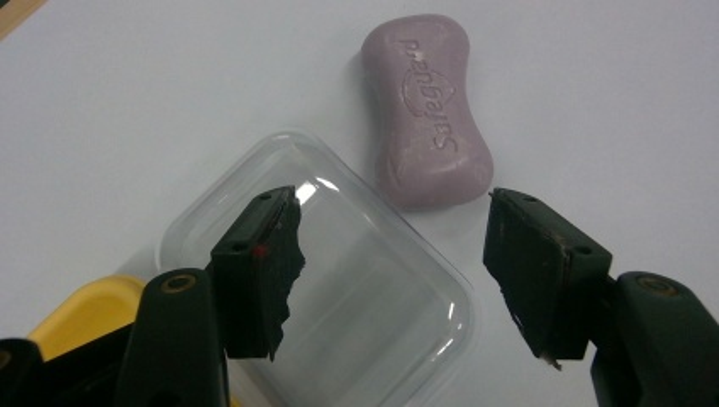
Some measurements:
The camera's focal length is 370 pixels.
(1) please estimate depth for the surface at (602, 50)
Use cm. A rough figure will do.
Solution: Roughly 19 cm.
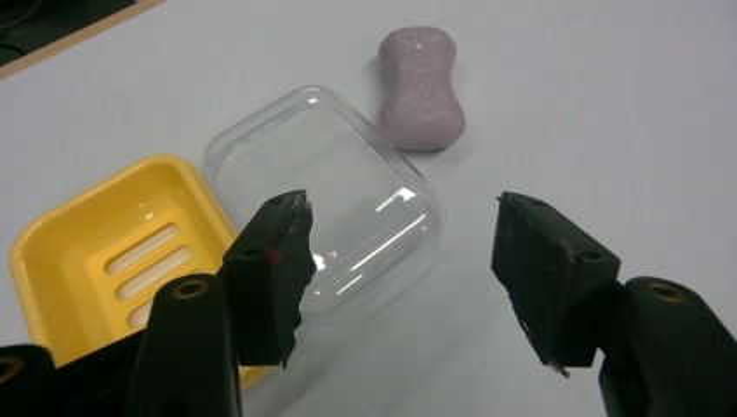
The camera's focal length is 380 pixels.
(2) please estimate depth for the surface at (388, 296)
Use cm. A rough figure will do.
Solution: Roughly 19 cm.
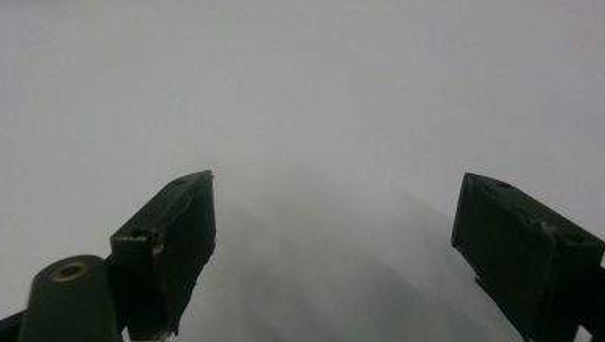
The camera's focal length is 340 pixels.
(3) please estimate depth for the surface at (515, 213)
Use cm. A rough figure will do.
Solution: Roughly 8 cm.
